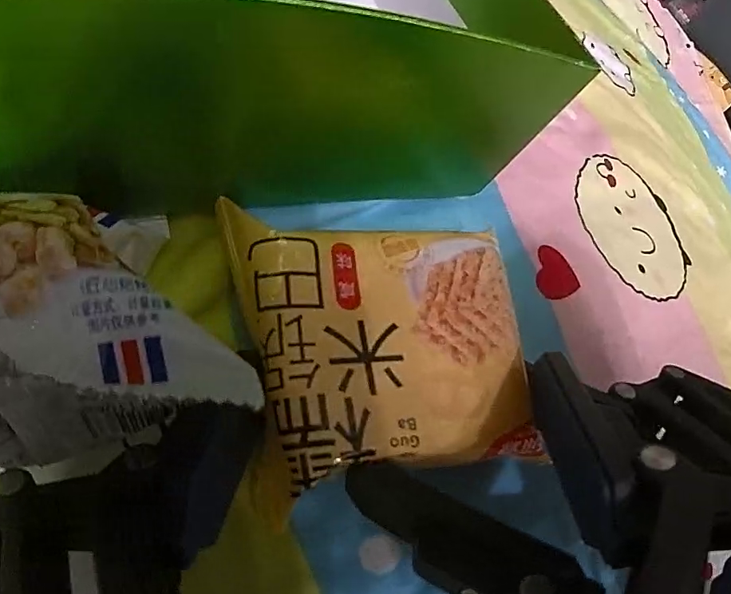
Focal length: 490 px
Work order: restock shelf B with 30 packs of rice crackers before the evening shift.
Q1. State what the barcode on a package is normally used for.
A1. Scanning to identify the product

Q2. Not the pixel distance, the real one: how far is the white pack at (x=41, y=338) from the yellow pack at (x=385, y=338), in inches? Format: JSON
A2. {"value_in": 2.9}

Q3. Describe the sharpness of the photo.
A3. The photo is slightly soft and grainy, though the large print is still readable.

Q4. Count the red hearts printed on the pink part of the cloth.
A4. One

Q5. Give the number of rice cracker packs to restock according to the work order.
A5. 30 packs

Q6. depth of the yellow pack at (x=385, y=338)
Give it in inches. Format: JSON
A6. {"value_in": 4.4}

